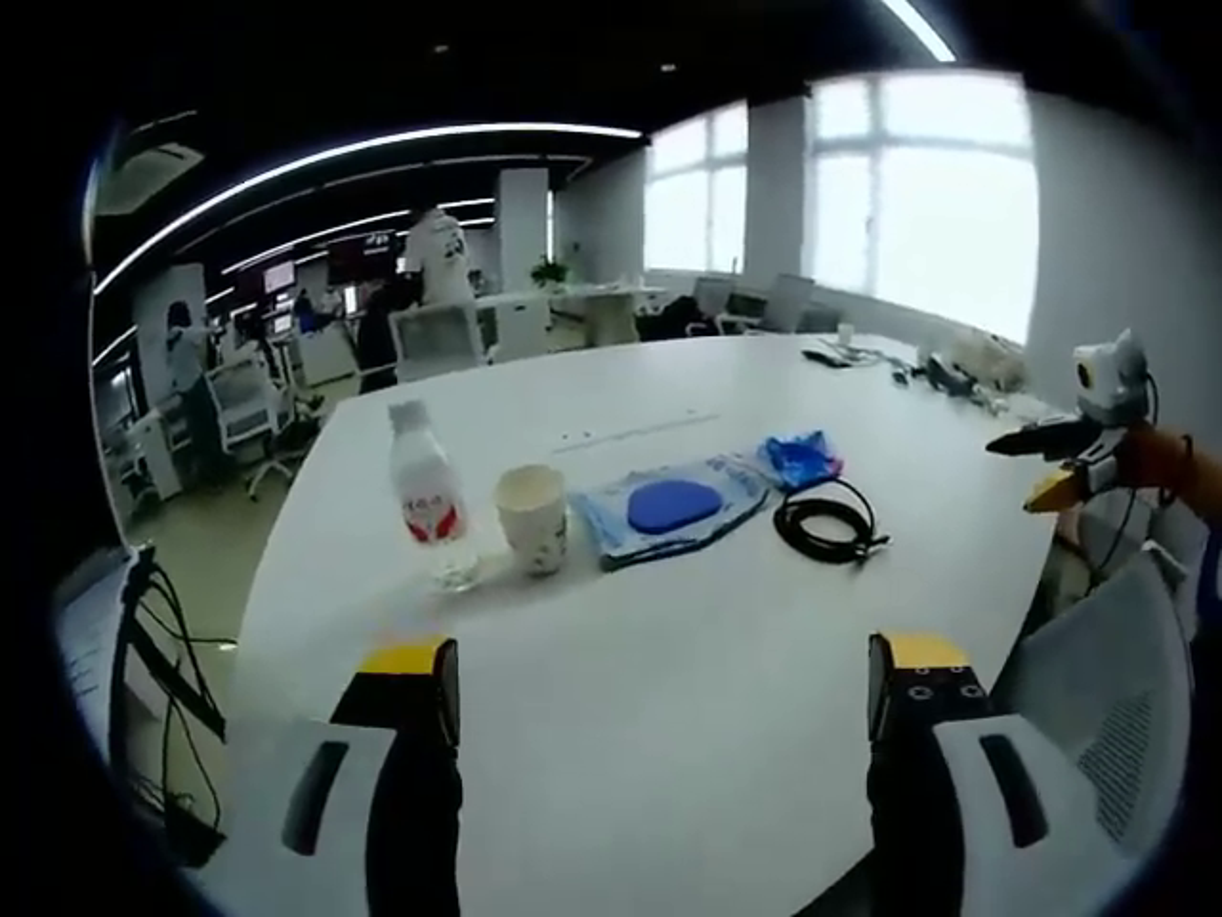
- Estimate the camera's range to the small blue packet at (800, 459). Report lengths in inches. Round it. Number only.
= 21
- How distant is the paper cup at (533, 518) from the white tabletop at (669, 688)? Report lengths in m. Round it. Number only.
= 0.17
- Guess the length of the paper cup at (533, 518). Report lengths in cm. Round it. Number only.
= 10
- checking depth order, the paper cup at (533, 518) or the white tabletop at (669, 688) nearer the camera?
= white tabletop
